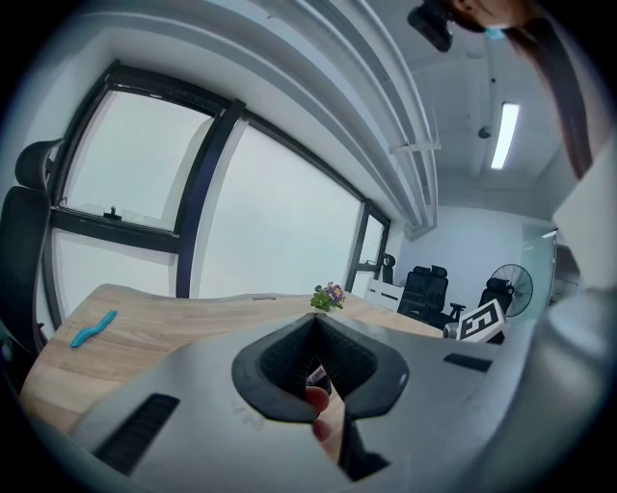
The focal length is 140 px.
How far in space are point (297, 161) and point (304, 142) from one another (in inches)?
5.98

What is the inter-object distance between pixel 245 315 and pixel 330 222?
1141 mm

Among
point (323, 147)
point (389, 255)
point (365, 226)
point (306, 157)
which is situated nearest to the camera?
point (323, 147)

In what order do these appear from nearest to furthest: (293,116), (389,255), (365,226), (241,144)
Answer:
(293,116), (241,144), (389,255), (365,226)

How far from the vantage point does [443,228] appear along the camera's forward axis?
2.38 meters

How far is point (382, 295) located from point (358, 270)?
2.040 ft

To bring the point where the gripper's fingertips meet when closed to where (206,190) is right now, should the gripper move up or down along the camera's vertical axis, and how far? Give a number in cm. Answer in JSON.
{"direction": "up", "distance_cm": 33.2}

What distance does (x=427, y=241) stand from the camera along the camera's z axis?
257.6cm

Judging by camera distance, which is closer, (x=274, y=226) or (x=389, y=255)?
(x=274, y=226)

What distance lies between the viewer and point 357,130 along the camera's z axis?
0.95 m

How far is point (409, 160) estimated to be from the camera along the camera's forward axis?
1053 millimetres

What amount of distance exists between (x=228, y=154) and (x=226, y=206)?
0.32m

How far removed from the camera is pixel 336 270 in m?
1.62

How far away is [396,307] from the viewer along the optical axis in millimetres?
1154

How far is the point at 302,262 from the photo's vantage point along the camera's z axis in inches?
49.59

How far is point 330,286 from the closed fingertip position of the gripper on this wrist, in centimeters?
55.6

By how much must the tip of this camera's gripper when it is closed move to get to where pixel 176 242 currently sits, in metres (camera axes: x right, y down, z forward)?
(-0.684, -0.065, 0.464)

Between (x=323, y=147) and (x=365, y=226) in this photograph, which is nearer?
(x=323, y=147)

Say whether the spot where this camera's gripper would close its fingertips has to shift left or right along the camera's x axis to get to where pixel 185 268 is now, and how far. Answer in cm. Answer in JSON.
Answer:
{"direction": "left", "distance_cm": 66.1}

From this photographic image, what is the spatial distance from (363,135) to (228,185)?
109.8cm

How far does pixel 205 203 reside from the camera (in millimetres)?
707

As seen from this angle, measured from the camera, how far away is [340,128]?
0.85 m

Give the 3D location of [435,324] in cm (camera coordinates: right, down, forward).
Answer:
(176.9, 115.8, 155.0)

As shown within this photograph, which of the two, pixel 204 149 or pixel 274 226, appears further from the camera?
pixel 274 226

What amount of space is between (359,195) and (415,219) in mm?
1662

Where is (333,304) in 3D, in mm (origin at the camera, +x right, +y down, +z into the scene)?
(81, 231, 528)

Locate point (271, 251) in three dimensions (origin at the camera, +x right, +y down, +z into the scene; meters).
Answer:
(-0.298, 0.053, 1.043)
